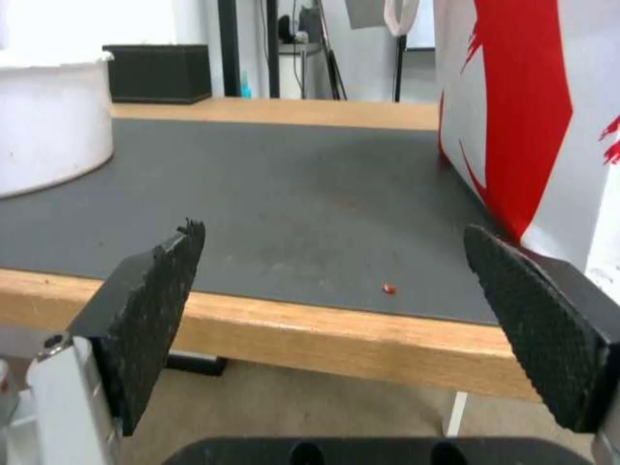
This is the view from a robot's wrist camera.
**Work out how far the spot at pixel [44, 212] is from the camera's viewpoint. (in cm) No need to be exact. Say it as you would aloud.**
Thirty centimetres.

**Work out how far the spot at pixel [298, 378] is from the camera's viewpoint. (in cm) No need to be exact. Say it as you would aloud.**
One hundred fifteen centimetres.

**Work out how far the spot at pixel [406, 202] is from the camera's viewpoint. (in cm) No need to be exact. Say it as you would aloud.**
Thirty-two centimetres.

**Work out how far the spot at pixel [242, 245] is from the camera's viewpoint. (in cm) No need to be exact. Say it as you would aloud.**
Twenty-six centimetres.

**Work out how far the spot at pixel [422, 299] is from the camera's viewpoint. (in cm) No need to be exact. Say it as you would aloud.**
Twenty-one centimetres.

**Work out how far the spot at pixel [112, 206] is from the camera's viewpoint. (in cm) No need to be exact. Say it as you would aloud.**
Thirty-one centimetres.

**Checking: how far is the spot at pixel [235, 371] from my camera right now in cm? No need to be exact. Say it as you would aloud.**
One hundred seventeen centimetres.

